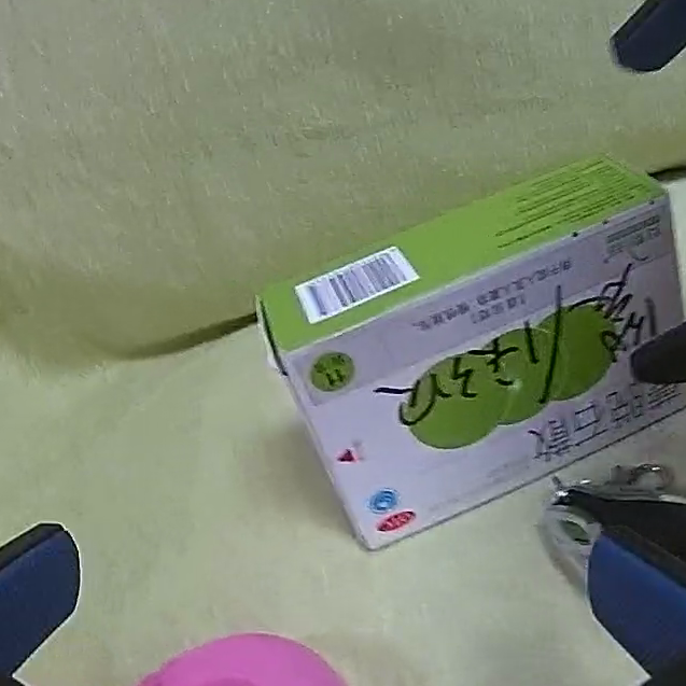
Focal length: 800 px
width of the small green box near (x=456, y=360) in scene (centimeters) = 12.0
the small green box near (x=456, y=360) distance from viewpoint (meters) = 0.227
